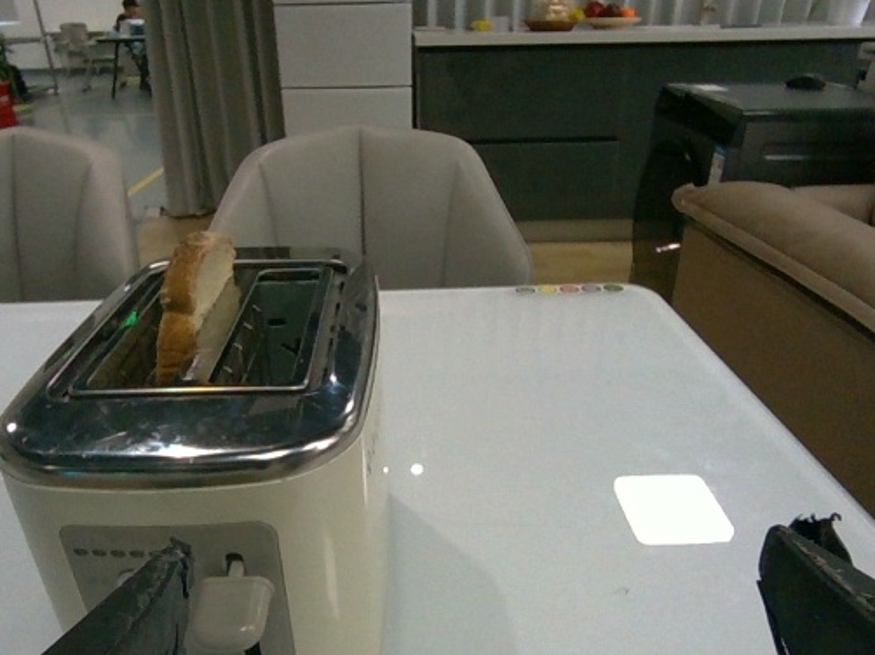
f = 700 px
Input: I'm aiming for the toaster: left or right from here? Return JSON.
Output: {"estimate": "left"}
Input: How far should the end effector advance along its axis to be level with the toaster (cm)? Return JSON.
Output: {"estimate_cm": 12.6}
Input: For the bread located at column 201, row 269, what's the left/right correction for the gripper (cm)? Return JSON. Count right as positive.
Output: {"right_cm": -10.2}
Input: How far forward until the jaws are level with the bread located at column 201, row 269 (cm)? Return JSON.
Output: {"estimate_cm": 24.9}
